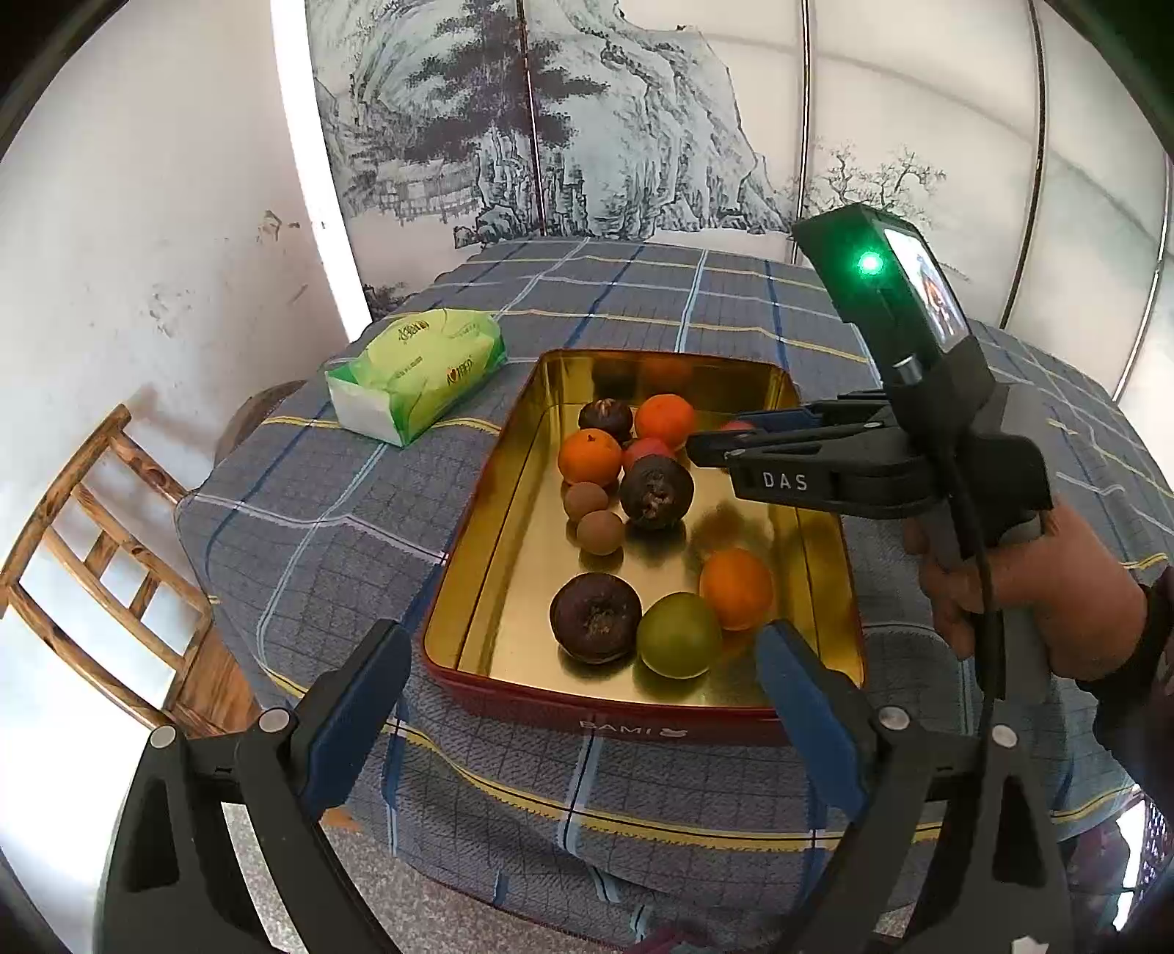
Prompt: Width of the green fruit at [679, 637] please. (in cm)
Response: Approx. 3.6 cm

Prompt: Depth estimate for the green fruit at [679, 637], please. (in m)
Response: Approx. 0.175 m

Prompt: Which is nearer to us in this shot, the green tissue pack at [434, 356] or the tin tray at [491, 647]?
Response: The tin tray

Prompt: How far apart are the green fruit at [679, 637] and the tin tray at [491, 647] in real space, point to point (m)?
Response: Approx. 0.093 m

